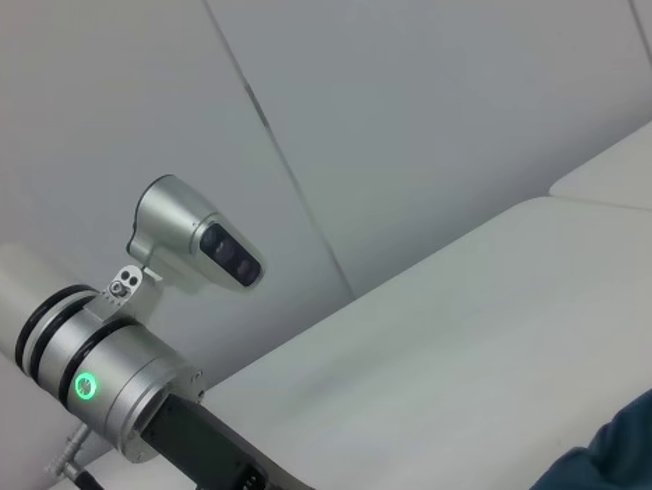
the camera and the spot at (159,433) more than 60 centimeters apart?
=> No.
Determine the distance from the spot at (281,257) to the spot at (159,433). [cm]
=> 48.7 centimeters.
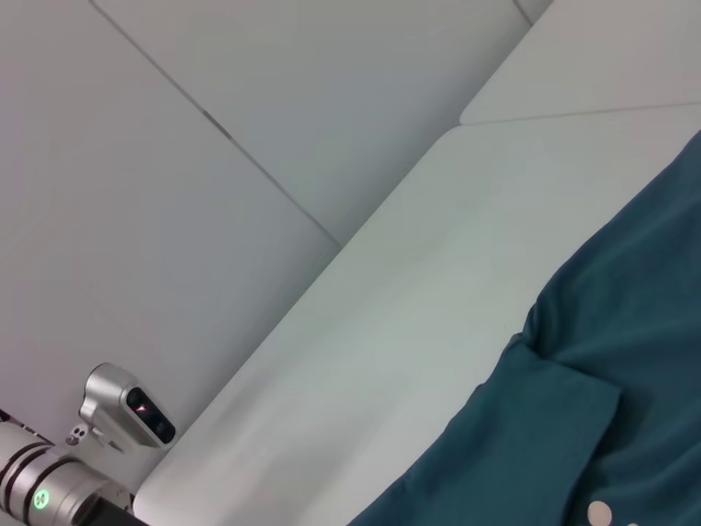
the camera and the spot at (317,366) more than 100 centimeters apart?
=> No.
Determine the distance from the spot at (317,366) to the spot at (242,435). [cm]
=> 11.7 centimeters.
